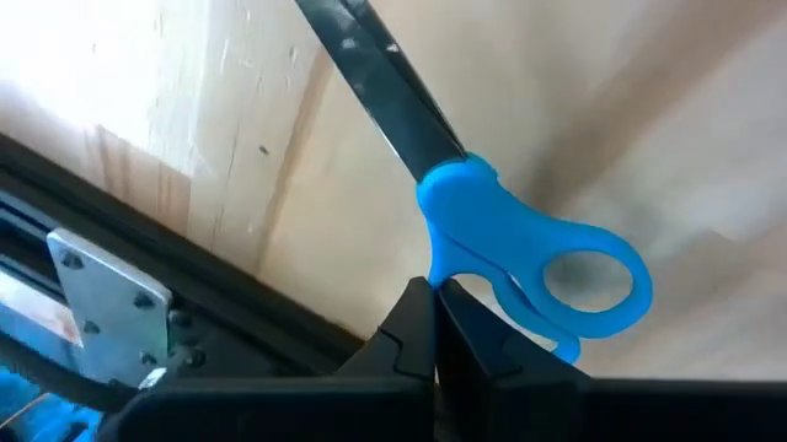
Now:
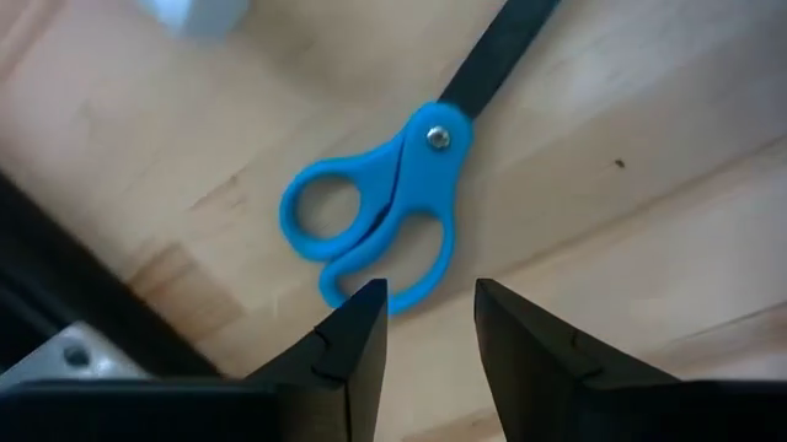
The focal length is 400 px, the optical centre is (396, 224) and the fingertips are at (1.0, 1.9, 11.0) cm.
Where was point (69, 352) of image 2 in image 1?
[63, 258]
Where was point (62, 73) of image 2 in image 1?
out of view
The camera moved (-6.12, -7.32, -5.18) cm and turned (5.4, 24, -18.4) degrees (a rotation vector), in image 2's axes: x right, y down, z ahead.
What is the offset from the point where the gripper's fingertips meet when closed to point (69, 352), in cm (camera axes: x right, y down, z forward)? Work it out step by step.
In image 1: (63, 258)
Lens distortion: small
Corrected for the turn = (63, 258) rotated by (-5.4, -24, 18.4) degrees = (-407, 109)
Disparity in x = -407 − 69 = -476 px
Pixels from centre = -407 − 396 = -803 px
Depth = (focal length × move right − pixels from centre × move ahead) / disparity = (400 × (-6.12) − (-803) × (-5.18)) / (-476) = (-2448 − 4159.54) / (-476) = -6607.54 / (-476) = 13.9 cm
Right of the camera = (x − centre x) × depth / focal length = (69 − 396) × 13.9 / 400 = -11.4 cm
Down from the camera = (y − centre y) × depth / focal length = (352 − 224) × 13.9 / 400 = 4.4 cm
From the fingertips = (right, down, depth) − fingertips = (-11.4, 4.4, 13.9) − (1.0, 1.9, 11.0) = (-12.4, 2.5, 2.9) cm
Would closing now pinch that exact spot? no
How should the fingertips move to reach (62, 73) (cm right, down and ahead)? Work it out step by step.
In image 1: out of view, so can't triangulate
Depth by eye ≈ 11.7 cm
Right of the camera ≈ -9.9 cm
Down from the camera ≈ -4.5 cm
From the fingertips = (right, down, depth) − fingertips = (-9.9, -4.5, 11.7) − (1.0, 1.9, 11.0) = (-10.9, -6.4, 0.7) cm
Would closing now pinch that exact spot? no
